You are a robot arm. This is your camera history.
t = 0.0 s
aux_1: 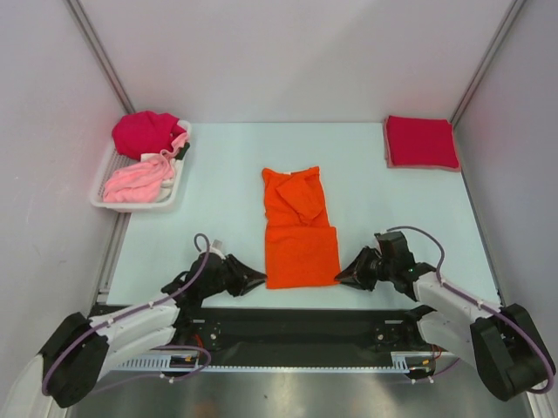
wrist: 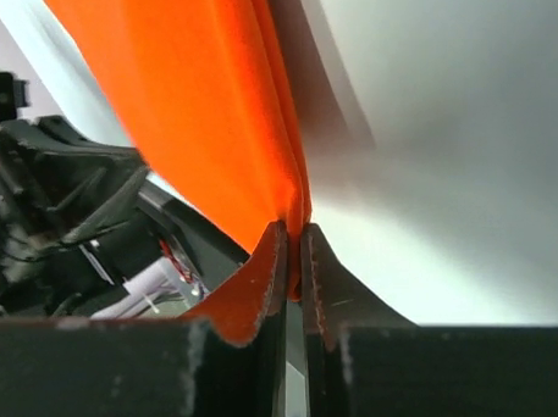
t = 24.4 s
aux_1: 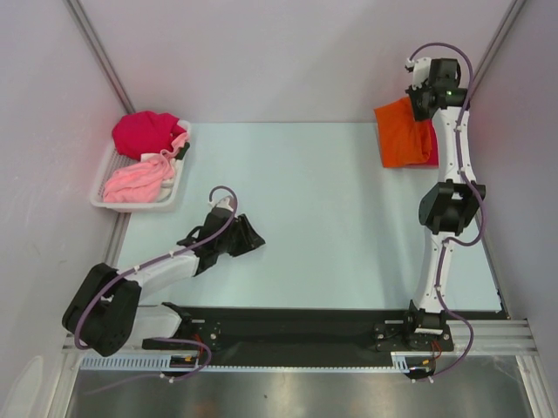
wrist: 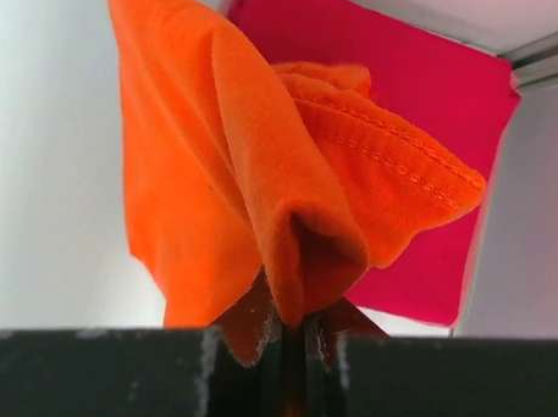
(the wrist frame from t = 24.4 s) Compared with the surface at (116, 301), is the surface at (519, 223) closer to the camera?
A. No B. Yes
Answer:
A
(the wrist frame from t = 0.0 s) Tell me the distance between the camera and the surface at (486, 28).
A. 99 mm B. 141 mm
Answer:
A
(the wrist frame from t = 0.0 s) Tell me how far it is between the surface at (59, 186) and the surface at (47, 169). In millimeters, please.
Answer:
15 mm
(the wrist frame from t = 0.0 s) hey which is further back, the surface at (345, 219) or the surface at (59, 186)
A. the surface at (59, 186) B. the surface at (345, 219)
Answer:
A
